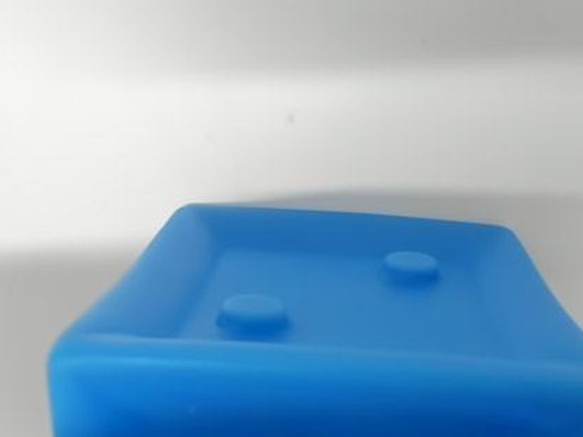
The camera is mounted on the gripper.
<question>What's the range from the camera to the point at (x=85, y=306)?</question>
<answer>It's 0.120 metres away.</answer>
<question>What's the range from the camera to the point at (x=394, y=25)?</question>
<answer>It's 0.105 metres away.</answer>
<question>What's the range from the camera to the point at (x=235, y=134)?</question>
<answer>It's 0.110 metres away.</answer>
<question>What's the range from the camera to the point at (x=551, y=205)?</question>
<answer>It's 0.110 metres away.</answer>
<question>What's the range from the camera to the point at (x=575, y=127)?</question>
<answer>It's 0.106 metres away.</answer>
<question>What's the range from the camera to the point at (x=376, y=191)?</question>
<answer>It's 0.111 metres away.</answer>
